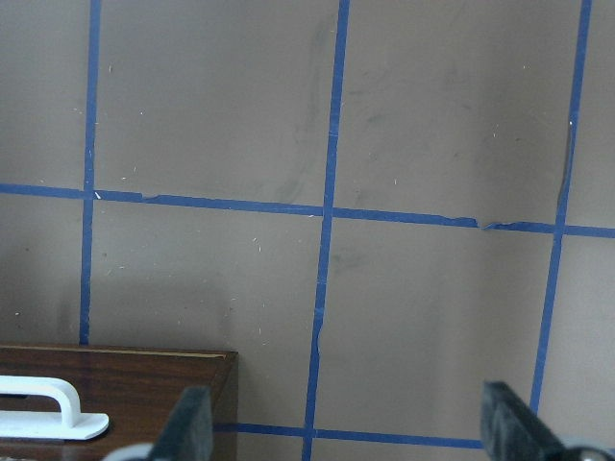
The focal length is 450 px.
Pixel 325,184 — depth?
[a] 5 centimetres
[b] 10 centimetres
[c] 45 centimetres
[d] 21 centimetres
c
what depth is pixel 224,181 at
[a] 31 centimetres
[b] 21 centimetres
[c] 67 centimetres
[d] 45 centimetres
d
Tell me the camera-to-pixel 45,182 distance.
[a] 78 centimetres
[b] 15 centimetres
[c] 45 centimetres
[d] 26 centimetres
c
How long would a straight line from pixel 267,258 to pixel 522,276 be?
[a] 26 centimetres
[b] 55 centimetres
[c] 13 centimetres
a
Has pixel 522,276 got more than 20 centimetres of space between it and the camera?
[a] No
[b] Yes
b
